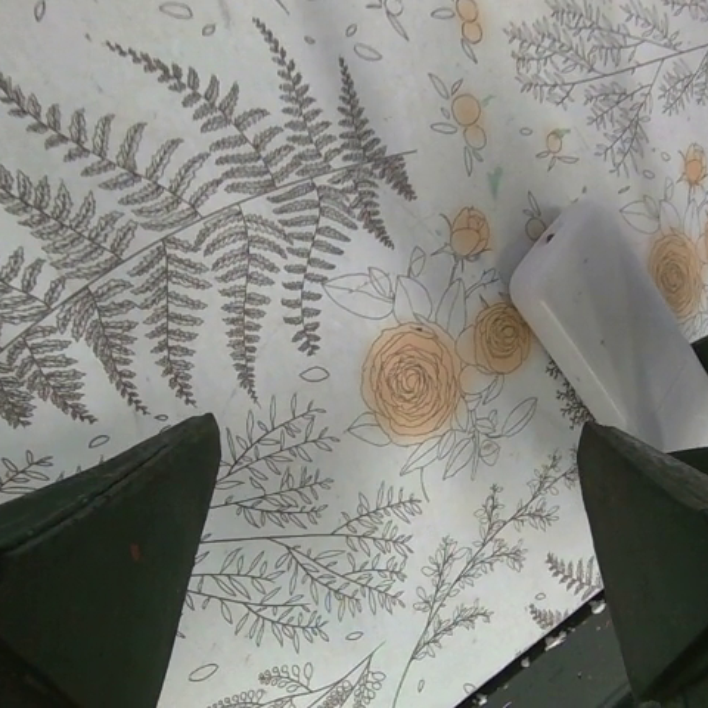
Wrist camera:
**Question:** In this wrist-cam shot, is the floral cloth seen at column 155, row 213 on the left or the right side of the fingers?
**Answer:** Left for the floral cloth seen at column 155, row 213.

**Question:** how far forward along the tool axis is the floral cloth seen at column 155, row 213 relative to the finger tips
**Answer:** Looks like 59 mm.

